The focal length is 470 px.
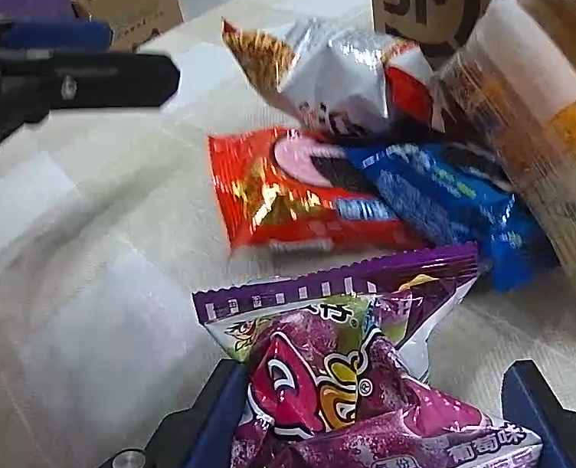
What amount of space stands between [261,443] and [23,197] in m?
0.27

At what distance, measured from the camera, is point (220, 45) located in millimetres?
365

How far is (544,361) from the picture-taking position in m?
0.14

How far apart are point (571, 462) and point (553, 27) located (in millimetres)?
152

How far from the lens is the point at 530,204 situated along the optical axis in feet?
0.48

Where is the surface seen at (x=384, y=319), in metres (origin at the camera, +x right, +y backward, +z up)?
(0.024, -0.114, -0.021)

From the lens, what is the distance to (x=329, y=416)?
102 millimetres

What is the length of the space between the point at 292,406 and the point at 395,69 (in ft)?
0.42

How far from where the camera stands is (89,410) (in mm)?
178

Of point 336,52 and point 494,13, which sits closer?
point 494,13

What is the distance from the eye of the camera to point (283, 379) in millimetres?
107

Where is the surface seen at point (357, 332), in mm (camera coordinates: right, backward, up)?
(16, -111, -24)

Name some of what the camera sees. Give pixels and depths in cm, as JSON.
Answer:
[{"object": "purple candy bag", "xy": [355, 435], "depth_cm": 9.5}]

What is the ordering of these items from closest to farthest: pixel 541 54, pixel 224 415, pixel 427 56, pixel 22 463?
pixel 224 415 → pixel 541 54 → pixel 22 463 → pixel 427 56

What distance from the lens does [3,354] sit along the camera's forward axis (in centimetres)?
20.5

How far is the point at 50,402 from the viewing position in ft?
0.60

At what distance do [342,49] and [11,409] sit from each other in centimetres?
21.7

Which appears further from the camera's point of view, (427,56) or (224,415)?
(427,56)
